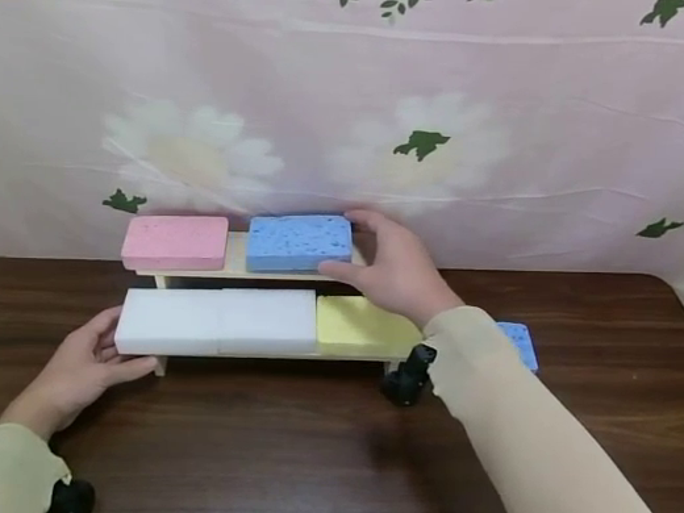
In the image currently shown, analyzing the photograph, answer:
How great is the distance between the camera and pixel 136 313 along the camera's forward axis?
0.611 m

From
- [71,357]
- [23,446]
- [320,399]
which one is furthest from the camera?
[320,399]

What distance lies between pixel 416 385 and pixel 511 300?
327 mm

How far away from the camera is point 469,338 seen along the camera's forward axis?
48.0cm

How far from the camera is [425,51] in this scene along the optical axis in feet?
1.603

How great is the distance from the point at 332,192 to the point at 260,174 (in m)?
0.080

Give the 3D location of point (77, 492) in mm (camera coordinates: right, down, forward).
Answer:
(-231, 228, 538)

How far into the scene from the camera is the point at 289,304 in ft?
2.107

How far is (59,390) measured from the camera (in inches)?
21.66

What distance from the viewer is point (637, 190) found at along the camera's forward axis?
2.301 ft

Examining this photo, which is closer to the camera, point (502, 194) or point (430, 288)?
point (430, 288)

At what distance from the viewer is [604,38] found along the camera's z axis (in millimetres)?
516

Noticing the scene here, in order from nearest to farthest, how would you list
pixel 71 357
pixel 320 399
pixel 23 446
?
1. pixel 23 446
2. pixel 71 357
3. pixel 320 399

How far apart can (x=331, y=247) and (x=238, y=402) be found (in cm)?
20.7

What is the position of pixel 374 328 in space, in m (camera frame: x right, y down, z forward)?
(0.033, 0.082, 0.639)

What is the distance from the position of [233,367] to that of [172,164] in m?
0.252

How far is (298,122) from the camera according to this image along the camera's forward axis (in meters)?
0.545

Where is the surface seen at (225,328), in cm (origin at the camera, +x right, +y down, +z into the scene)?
(-11.9, 8.1, 62.1)

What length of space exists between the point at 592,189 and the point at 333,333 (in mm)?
345

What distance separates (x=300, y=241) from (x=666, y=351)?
466 millimetres

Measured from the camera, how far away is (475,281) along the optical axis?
0.834 meters

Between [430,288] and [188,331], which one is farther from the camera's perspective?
[188,331]

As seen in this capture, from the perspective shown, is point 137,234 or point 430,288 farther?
point 137,234
